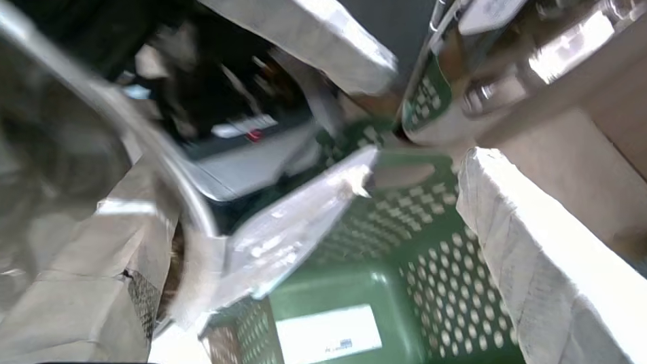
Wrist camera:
Is the surface at (478, 317) in front of the surface at (372, 339), as seen from the camera?
a. Yes b. No
Answer: a
Depth-wise, which is further back, the surface at (459, 261) or the surface at (410, 323)?
a. the surface at (459, 261) b. the surface at (410, 323)
Answer: b
What distance is the surface at (324, 358) from the camera at?
a. 0.421 meters b. 0.237 meters c. 1.333 meters d. 0.749 meters
Answer: d
Estimate the real-world distance between the surface at (372, 339) and the surface at (459, 261).
a. 0.132 meters b. 0.232 meters c. 0.075 meters d. 0.408 meters
Answer: b
What is the direct line distance between the surface at (478, 317) and the surface at (410, 323)?
a. 0.091 meters b. 0.051 meters c. 0.284 meters d. 0.160 meters
Answer: d
From where this photo was taken, how far away is the surface at (334, 348)?
a. 3.352 meters b. 0.761 meters c. 1.597 meters
Answer: b
Measure the straight-line distance from the surface at (334, 348) to the surface at (324, 358).
a. 0.012 meters b. 0.024 meters
Answer: b
